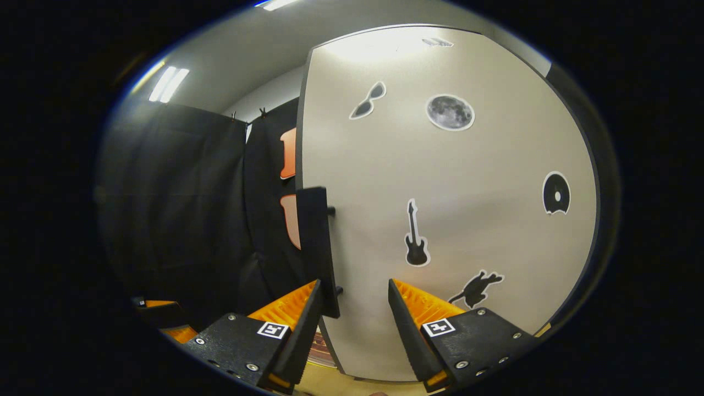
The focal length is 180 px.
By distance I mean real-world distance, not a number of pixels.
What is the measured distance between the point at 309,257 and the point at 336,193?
2.89 inches

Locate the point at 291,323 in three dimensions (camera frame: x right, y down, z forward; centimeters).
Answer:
(-3.6, 7.9, 7.4)

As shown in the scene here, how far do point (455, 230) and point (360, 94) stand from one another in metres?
0.184

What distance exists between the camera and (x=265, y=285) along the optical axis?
0.537m

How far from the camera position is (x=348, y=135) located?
170 millimetres

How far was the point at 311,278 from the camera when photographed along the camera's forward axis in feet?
0.472

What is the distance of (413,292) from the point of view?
0.112 metres

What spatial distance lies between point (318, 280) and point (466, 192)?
147mm

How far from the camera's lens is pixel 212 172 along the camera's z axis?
24.19 inches

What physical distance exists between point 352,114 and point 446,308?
21.1cm

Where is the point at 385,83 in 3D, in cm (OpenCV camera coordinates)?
(3.5, -14.9, 15.2)

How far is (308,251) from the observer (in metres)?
0.146

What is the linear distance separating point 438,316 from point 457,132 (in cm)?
15.6

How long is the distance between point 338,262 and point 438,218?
107 mm

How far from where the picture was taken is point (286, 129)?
628 millimetres

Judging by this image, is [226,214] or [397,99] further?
[226,214]

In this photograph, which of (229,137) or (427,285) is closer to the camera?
(427,285)

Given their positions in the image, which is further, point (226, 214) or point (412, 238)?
point (226, 214)

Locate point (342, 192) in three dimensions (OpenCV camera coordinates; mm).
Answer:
(-10, -11, 170)

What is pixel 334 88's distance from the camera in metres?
0.180

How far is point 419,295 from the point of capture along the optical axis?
0.105m
